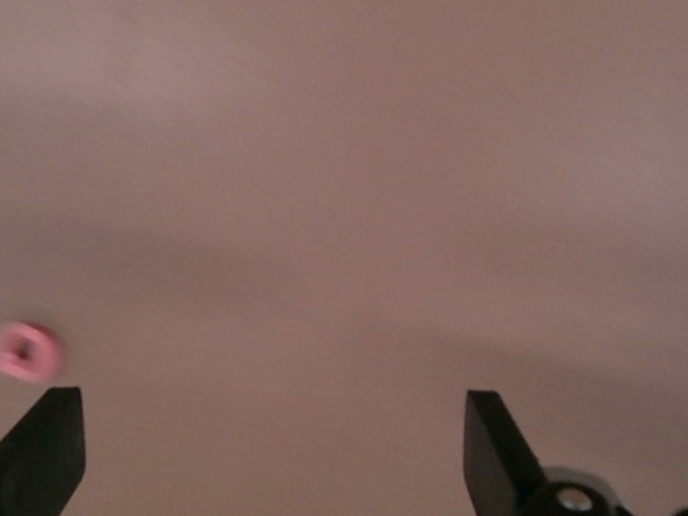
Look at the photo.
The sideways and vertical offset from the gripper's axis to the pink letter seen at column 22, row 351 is 16 cm to the left and 6 cm down.
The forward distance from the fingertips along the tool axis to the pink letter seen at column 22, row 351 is 21 cm.
